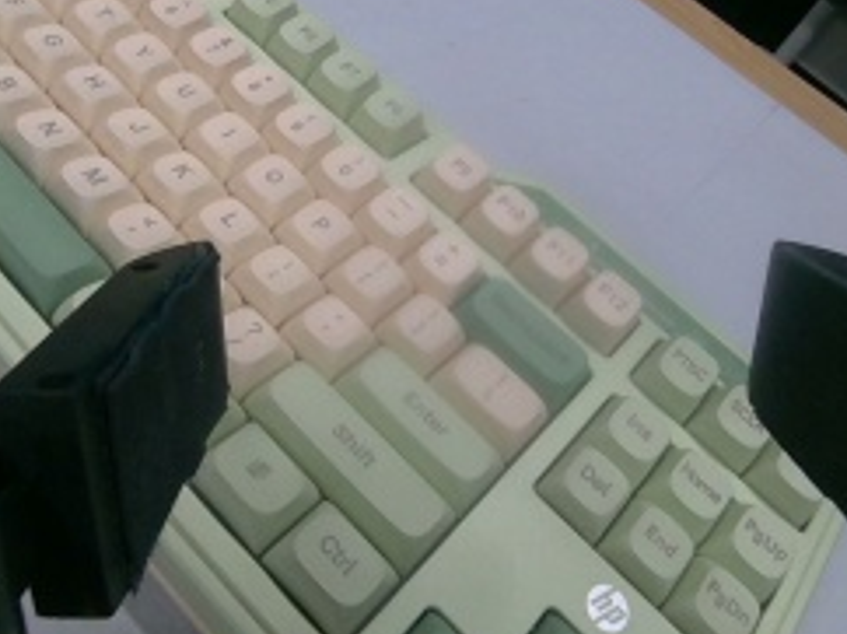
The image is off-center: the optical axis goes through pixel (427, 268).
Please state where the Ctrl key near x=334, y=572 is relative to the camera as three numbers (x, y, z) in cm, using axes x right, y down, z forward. (-1.8, 5.9, 14.6)
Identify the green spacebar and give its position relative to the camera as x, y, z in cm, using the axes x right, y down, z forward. (-9.3, -1.1, 17.2)
